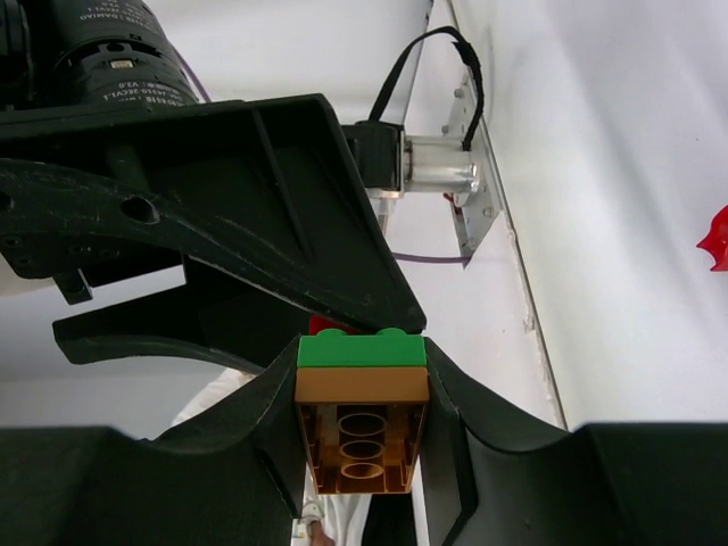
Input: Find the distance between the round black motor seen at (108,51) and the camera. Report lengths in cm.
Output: 16.6 centimeters
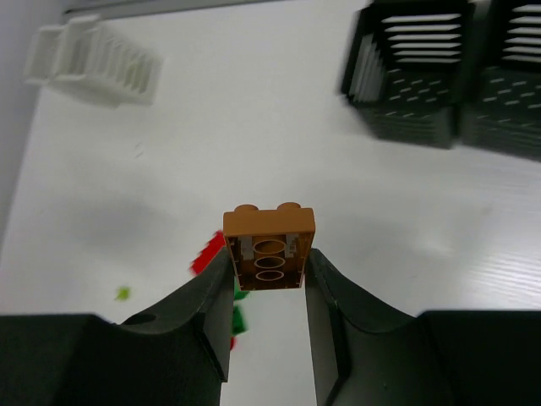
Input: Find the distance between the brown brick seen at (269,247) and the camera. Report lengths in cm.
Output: 12.8 centimeters
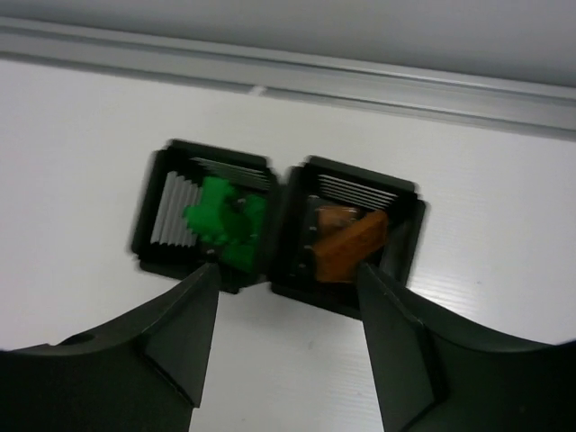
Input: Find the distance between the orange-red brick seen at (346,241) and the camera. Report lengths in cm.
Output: 26.2 centimeters
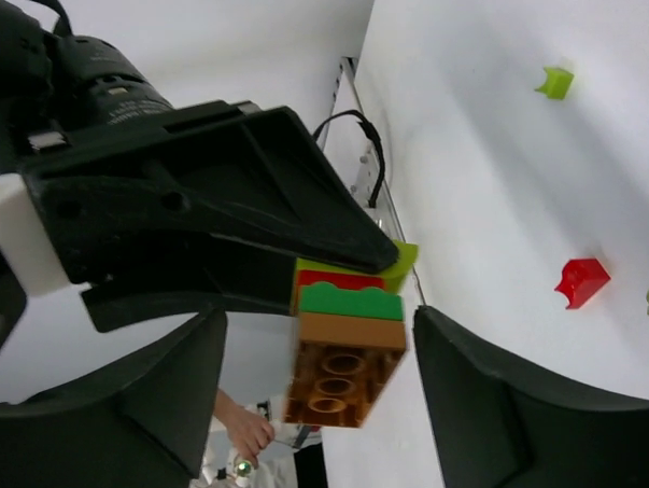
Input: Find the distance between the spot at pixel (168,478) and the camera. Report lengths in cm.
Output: 8.9 centimeters
